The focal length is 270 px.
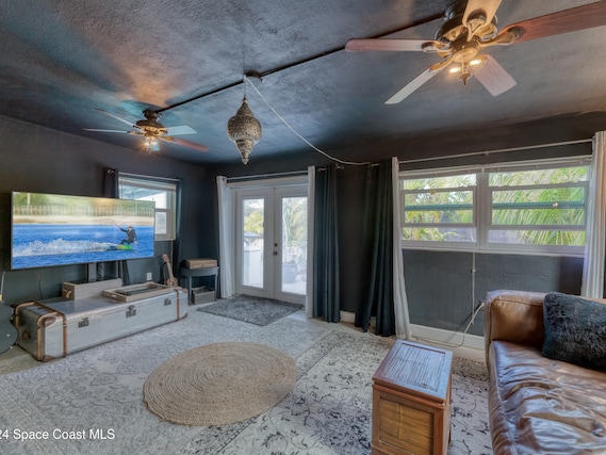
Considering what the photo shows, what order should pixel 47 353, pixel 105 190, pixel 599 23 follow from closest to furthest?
pixel 599 23 → pixel 47 353 → pixel 105 190

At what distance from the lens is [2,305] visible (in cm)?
281

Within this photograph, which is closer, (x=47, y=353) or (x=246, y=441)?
(x=246, y=441)

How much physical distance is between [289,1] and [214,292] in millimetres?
4285

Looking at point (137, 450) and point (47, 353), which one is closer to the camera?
point (137, 450)

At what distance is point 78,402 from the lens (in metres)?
2.04

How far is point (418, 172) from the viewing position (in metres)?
3.25

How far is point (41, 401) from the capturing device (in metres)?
2.04

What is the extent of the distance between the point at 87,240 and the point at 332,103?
3263mm

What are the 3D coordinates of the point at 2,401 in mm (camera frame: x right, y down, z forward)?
(-2183, 1265, 2039)

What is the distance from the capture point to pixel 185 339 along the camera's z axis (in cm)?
312

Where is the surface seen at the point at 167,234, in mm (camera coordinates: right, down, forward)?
(-2264, 125, 4618)

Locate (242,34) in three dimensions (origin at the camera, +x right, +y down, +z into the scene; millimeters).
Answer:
(-348, -1118, 1577)

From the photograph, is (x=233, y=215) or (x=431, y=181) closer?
(x=431, y=181)

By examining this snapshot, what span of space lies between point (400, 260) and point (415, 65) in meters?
2.09

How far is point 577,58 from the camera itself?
167cm

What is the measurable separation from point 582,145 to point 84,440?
4597mm

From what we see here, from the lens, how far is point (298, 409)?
1.94m

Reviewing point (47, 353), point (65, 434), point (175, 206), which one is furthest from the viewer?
point (175, 206)

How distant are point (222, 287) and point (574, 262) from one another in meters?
4.69

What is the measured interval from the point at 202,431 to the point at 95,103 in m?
2.84

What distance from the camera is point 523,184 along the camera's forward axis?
2761mm

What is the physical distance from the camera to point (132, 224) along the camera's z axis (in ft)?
12.3
